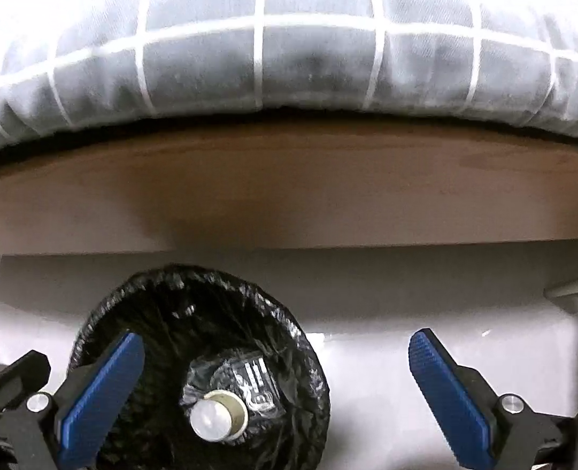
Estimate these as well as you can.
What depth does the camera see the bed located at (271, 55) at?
11.7 centimetres
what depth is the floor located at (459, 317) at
53.3 centimetres
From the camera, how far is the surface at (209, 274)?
31.5 centimetres
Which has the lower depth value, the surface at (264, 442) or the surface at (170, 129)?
the surface at (170, 129)
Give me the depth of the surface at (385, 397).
49.0 centimetres
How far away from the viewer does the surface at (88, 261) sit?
60.6 centimetres
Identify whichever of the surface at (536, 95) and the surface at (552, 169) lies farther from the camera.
the surface at (552, 169)
